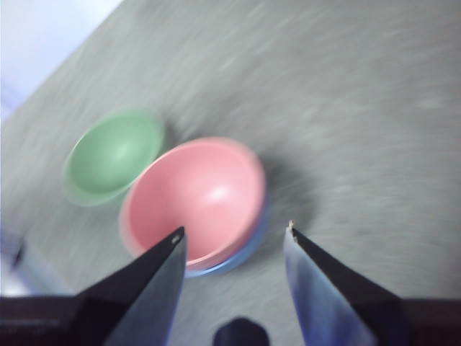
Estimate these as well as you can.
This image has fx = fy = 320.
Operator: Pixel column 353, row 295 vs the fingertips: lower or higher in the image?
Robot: lower
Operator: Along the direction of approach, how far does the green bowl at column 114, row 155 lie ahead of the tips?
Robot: 38.9 centimetres
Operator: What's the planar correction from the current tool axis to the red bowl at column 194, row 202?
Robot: left 5.1 centimetres; down 10.5 centimetres
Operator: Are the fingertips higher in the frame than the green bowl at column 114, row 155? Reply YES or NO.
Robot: NO
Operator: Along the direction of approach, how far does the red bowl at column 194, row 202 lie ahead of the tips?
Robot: 24.0 centimetres
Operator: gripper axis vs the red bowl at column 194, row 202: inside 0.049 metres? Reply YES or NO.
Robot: NO
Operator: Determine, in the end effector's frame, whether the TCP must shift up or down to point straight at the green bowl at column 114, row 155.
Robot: down
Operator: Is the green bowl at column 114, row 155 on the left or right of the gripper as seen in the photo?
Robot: left
